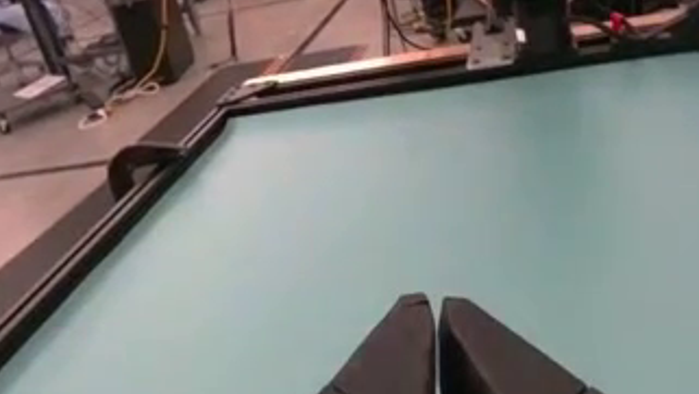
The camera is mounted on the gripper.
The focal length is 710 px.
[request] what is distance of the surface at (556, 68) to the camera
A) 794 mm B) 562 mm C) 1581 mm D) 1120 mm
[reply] A)
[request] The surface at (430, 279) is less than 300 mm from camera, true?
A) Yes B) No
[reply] B)
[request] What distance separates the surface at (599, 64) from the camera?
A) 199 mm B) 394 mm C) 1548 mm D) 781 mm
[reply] D)
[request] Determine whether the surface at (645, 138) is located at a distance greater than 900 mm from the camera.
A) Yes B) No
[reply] B)
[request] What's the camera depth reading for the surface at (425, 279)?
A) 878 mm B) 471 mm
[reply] B)
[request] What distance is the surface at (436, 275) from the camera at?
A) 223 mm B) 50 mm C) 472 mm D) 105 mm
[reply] C)
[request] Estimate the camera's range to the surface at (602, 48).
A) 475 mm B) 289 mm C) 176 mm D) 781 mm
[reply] D)
